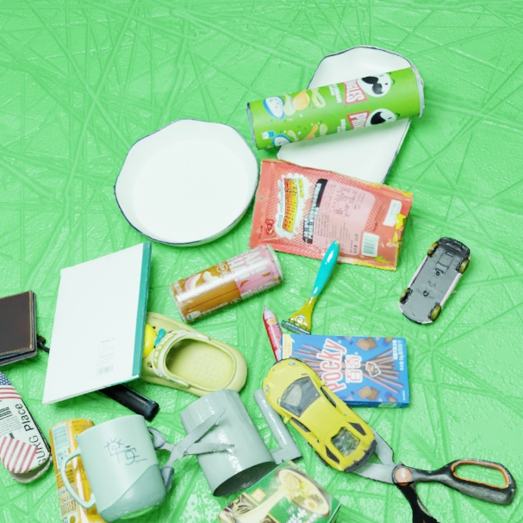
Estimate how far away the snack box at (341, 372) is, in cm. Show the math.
Edge pixels: (282, 357), (407, 361)
Real size ≈ 15.5 cm
Size in pixels = sqrt((407 - 282)^2 + (361 - 357)^2) = 125 px
Focal length ≈ 790 px
Distance from the camera = focal length * real size / size in pixels = 790 * 15.5 / 125 = 98.0 cm
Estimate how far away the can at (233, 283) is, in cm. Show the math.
Edge pixels: (175, 304), (279, 261)
Real size ≈ 14.8 cm
Size in pixels = sqrt((279 - 175)^2 + (304 - 261)^2) = 113 px
Distance from the camera = focal length * real size / size in pixels = 790 * 14.8 / 113 = 103.5 cm
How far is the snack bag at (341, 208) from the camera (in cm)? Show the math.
Edge pixels: (255, 199), (406, 224)
Real size ≈ 20.3 cm
Size in pixels = sqrt((406 - 255)^2 + (224 - 199)^2) = 153 px
Distance from the camera = focal length * real size / size in pixels = 790 * 20.3 / 153 = 104.8 cm
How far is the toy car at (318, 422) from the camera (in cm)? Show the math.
Edge pixels: (270, 368), (365, 463)
Real size ≈ 15.8 cm
Size in pixels = sqrt((365 - 270)^2 + (463 - 368)^2) = 134 px
Distance from the camera = focal length * real size / size in pixels = 790 * 15.8 / 134 = 93.1 cm
